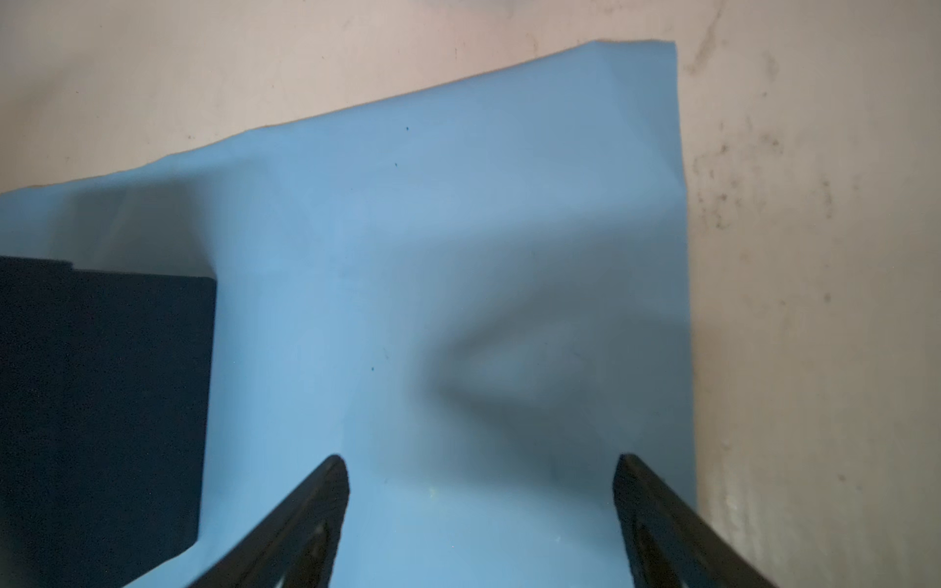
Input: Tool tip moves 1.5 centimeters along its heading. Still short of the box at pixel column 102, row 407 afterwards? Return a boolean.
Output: true
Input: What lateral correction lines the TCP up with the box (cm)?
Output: 14.3 left
